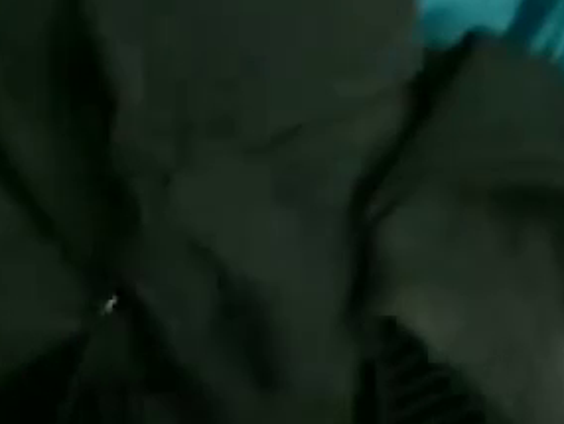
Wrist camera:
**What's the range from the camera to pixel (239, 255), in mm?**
177 mm

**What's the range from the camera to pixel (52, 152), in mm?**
194 mm

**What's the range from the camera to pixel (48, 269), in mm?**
195 mm

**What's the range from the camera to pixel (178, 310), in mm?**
178 mm

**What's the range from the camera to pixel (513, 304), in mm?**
196 mm

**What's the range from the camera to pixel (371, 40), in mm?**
196 mm

